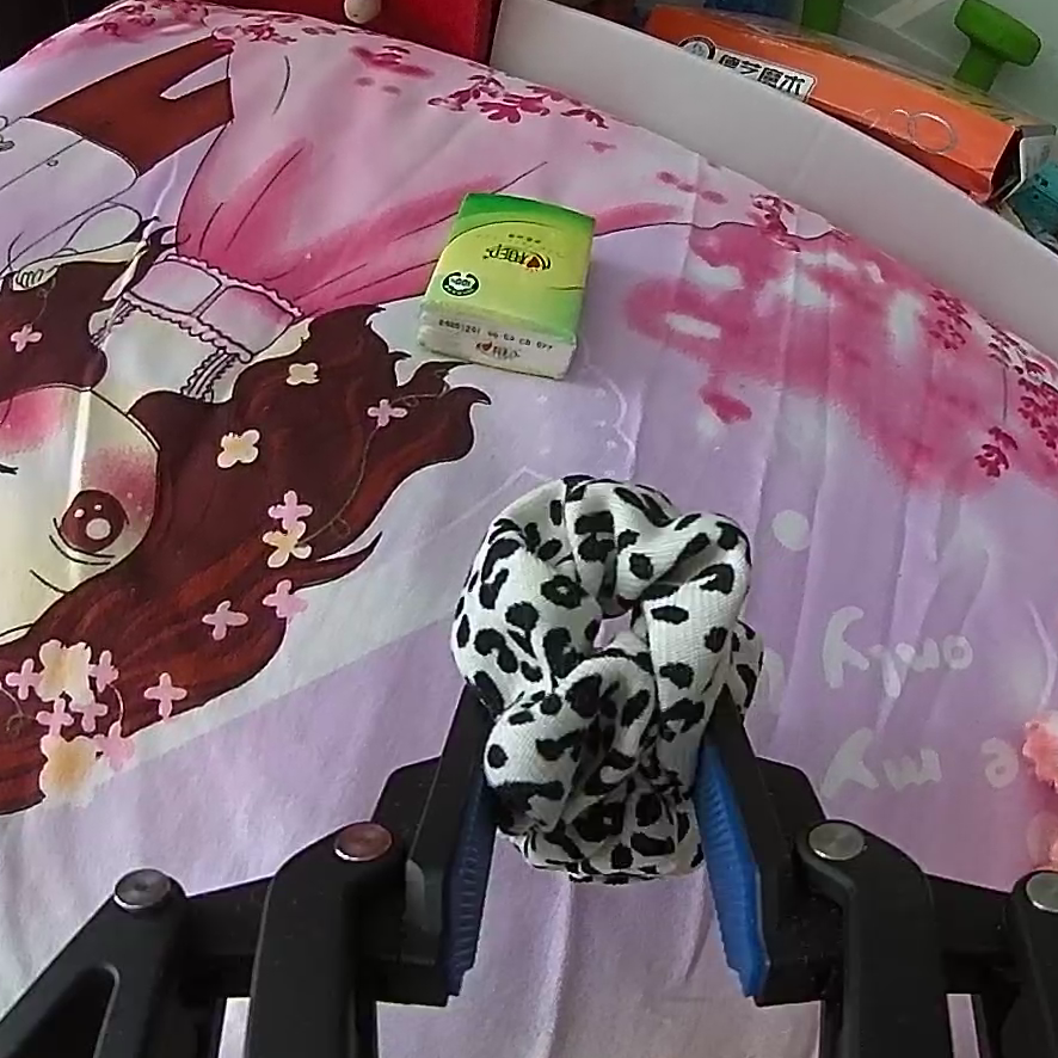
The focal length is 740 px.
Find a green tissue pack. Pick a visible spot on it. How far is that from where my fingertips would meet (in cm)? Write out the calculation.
Where the fingertips would meet: pixel (587, 709), depth ≈ 13.1 cm
Green tissue pack: pixel (509, 276), depth ≈ 21.6 cm
Forward = object depth - fingertip depth = 21.6 - 13.1 = 8.5 cm
Right of the fingertips ≈ -2.4 cm
Down from the fingertips ≈ -10.9 cm
Distance = √(forward² + right² + down²) = √(8.5² + (-2.4)² + (-10.9)²) = 14.0 cm
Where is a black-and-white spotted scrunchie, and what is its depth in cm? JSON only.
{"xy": [595, 729], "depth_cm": 9.4}
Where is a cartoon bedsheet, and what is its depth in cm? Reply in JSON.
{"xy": [78, 508], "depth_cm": 16.3}
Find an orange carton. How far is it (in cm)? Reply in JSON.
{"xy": [947, 124], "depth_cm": 30.2}
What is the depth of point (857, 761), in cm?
18.7
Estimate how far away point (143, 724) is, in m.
0.143
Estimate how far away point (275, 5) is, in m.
0.349
